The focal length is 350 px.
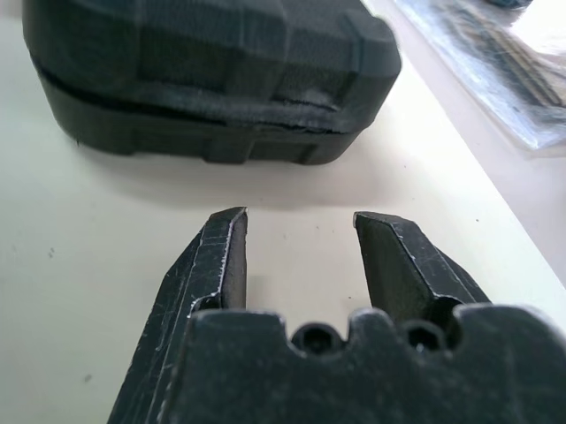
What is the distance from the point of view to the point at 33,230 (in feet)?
0.344

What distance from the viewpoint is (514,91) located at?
12.33 inches

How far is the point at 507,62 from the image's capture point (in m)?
0.315

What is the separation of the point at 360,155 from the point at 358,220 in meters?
0.074

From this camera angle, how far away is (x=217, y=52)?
0.352 feet

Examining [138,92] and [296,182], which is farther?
[296,182]

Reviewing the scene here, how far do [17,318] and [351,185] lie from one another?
13.4cm

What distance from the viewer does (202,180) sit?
137mm

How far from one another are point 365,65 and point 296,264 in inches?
3.07

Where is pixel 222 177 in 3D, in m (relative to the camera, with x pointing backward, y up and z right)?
(-0.141, 0.013, -0.023)

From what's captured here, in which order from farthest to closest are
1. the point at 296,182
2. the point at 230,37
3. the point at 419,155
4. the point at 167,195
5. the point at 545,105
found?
the point at 545,105 → the point at 419,155 → the point at 296,182 → the point at 167,195 → the point at 230,37

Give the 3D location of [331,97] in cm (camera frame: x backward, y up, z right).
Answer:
(-13.4, 4.3, 2.0)

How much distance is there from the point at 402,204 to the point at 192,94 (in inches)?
4.40

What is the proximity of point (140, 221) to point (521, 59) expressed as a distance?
35.4 cm

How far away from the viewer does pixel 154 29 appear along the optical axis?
97 millimetres

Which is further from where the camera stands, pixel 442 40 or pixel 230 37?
pixel 442 40

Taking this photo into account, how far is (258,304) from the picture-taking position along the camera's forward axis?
0.358 feet

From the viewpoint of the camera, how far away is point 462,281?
6.7cm

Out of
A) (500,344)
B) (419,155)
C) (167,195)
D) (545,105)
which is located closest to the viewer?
(500,344)

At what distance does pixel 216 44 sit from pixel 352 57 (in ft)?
0.167

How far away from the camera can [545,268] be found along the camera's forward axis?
0.597ft

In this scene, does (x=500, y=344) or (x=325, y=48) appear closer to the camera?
(x=500, y=344)

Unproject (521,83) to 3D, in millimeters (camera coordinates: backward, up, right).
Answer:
(-307, 111, 215)
